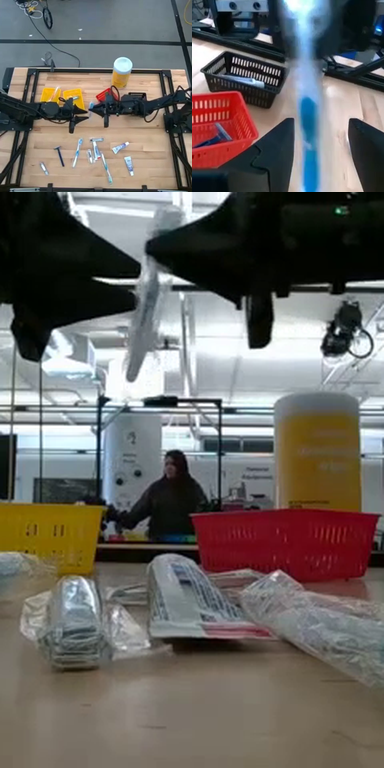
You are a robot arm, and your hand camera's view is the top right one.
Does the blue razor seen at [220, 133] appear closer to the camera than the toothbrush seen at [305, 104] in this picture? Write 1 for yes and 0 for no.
0
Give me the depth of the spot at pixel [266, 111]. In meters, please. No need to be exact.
That's 0.43 m.
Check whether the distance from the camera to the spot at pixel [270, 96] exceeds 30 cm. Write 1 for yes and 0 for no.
1
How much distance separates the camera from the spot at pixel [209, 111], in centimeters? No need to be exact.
Its depth is about 36 cm.
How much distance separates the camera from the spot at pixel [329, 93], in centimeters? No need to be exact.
54 cm or so.
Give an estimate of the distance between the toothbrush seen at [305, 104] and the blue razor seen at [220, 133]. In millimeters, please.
268 mm
